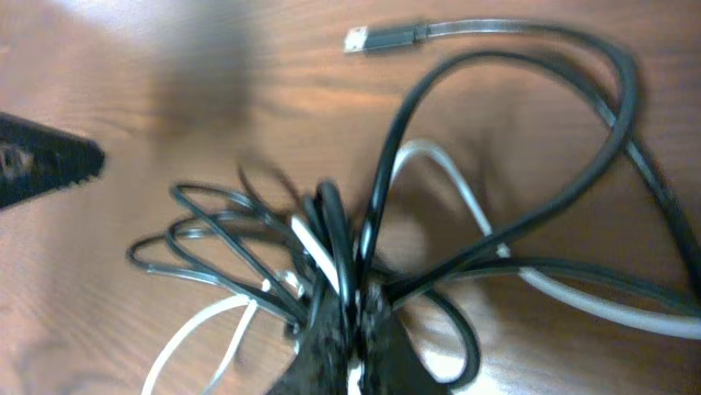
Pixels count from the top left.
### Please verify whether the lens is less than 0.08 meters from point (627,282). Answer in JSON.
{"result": false}

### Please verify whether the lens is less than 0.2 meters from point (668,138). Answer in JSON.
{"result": true}

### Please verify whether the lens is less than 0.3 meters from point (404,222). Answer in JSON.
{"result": true}

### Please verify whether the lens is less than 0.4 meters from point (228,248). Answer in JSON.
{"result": true}

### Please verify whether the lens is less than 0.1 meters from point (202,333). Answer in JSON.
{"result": false}

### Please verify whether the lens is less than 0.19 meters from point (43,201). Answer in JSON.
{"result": false}

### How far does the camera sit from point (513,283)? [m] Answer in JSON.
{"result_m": 0.130}

